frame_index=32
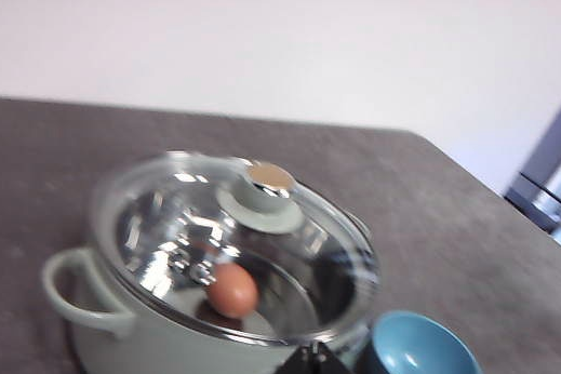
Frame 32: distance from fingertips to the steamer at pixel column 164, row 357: 22.0 cm
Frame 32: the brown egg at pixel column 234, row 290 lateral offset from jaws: Left: 7.0 cm
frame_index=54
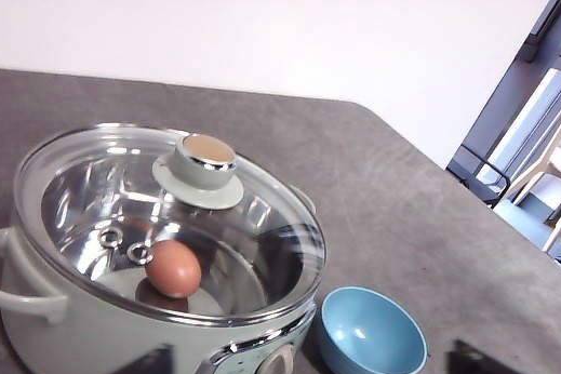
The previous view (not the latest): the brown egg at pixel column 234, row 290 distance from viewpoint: 43.6 cm
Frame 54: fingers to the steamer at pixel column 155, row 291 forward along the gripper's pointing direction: 28.7 cm
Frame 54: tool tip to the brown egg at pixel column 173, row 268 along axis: 27.8 cm
